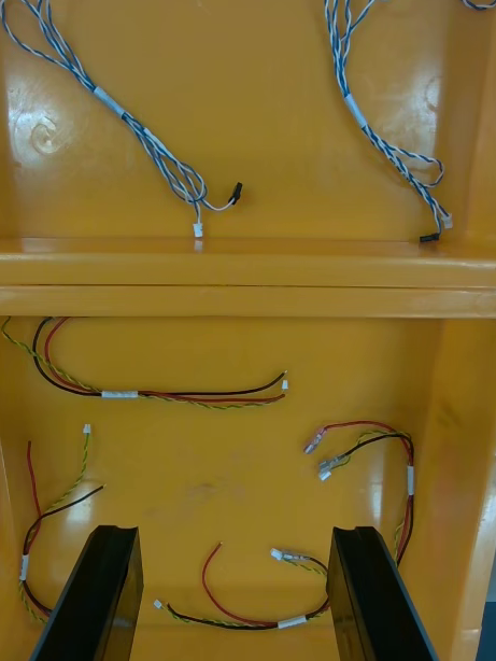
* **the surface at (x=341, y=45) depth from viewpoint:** 237 mm
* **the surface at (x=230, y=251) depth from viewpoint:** 212 mm
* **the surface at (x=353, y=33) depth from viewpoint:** 236 mm
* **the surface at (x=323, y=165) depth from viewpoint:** 254 mm
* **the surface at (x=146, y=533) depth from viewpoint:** 314 mm
